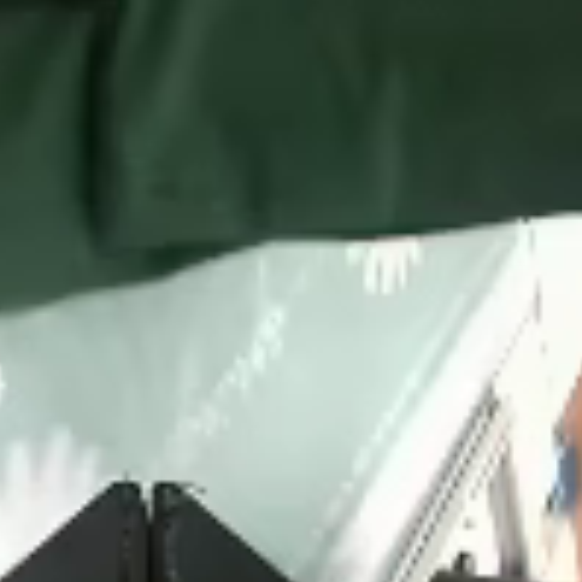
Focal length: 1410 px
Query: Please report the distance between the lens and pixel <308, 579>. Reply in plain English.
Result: The scene depth at pixel <308, 579> is 60.2 cm.
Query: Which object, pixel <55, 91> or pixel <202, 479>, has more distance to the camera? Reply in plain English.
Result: Comparing how far pixel <55, 91> and pixel <202, 479> are from the camera, the farther is pixel <202, 479>.
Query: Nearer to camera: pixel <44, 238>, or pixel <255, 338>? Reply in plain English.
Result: Between pixel <44, 238> and pixel <255, 338>, the one that comes first in depth is pixel <44, 238>.
